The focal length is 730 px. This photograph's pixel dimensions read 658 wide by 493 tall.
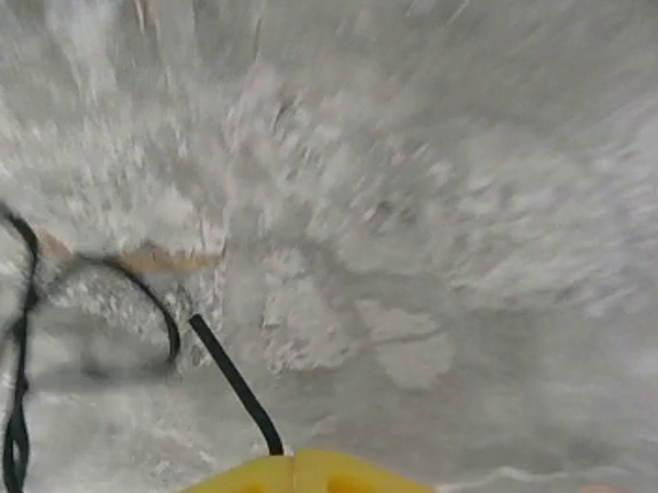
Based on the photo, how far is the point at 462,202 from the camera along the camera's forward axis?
115mm

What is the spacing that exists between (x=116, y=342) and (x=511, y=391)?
0.064 m

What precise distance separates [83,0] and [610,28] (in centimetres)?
8.3

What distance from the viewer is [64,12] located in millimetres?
116

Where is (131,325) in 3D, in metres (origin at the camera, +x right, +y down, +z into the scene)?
(-0.033, 0.013, 0.120)

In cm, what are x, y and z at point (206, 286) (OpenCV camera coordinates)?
(-2.0, 0.6, 11.8)

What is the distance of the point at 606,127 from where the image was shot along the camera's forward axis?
0.372ft

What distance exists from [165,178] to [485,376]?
0.197 feet

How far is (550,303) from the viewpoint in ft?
0.380

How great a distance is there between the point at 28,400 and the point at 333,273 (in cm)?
5.6

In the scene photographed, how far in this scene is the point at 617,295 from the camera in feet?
0.378

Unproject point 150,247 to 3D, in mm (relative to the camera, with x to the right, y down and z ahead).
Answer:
(-29, 0, 118)

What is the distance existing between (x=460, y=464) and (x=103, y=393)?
2.33 inches

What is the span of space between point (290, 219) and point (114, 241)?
0.096 ft

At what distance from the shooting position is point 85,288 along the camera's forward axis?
11.9 centimetres

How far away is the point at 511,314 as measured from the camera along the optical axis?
11.6cm

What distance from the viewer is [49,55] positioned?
11.7 centimetres

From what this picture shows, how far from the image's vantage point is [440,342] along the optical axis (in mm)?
117
